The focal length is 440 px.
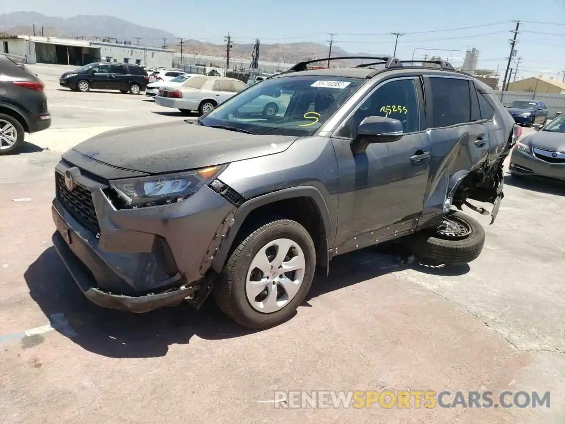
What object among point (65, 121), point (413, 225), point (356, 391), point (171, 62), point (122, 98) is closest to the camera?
point (356, 391)

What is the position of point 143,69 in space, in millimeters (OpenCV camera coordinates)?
(-8189, -8424, 25875)

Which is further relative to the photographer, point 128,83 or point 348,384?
point 128,83

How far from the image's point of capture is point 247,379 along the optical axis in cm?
269

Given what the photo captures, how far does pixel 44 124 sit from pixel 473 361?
8294mm

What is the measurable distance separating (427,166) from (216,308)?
221 cm

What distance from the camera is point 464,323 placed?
353 cm

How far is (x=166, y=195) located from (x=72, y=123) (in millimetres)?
11156

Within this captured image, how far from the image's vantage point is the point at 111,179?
8.68 feet

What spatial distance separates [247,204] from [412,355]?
1.56m

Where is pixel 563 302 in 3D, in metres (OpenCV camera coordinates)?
(2.59, 0.84, 4.04)

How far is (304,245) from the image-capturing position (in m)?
3.16

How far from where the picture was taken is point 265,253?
2961 mm

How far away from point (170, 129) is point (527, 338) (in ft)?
10.7

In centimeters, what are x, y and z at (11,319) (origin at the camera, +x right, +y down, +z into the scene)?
(-191, 75, 309)

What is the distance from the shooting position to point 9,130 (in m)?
7.84

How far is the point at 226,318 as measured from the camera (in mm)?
3291

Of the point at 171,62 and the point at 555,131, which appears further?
the point at 171,62

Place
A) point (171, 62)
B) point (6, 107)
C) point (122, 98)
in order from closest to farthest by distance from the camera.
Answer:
point (6, 107)
point (122, 98)
point (171, 62)

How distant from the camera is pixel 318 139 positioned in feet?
10.5

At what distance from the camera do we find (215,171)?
2.69 meters

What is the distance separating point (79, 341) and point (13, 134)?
6.50 metres

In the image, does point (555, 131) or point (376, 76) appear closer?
point (376, 76)
